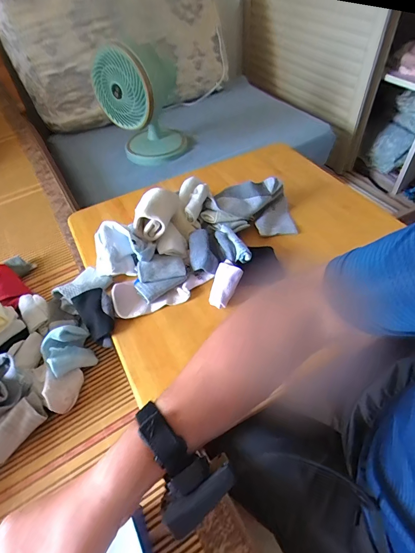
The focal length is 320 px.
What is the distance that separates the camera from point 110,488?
25.6cm

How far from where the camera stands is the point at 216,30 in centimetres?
120.2

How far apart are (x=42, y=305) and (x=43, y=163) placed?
0.56 metres

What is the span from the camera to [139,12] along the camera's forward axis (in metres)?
1.08

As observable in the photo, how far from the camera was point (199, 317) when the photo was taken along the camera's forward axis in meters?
0.54

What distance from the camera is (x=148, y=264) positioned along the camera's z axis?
1.820 ft

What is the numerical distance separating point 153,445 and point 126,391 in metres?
0.26

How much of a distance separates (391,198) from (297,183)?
78.1cm

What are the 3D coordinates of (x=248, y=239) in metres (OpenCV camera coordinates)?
(0.078, -0.069, 0.612)

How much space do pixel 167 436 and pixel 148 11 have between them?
4.250ft

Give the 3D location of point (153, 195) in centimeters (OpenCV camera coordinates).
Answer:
(-9.7, -14.5, 58.5)

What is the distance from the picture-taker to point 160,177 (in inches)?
42.71

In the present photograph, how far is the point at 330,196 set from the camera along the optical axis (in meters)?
0.70

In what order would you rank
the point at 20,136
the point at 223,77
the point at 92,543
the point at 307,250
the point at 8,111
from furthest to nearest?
1. the point at 223,77
2. the point at 8,111
3. the point at 20,136
4. the point at 307,250
5. the point at 92,543

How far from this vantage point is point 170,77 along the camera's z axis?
99.0 centimetres

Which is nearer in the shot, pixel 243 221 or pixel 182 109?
pixel 243 221

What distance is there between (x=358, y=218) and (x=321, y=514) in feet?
1.71

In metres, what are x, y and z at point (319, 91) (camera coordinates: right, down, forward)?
(0.445, -0.731, 1.287)

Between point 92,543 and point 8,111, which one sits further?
point 8,111

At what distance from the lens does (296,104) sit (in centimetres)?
142.9

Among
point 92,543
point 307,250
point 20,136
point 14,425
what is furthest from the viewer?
point 20,136

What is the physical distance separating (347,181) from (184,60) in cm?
81.4
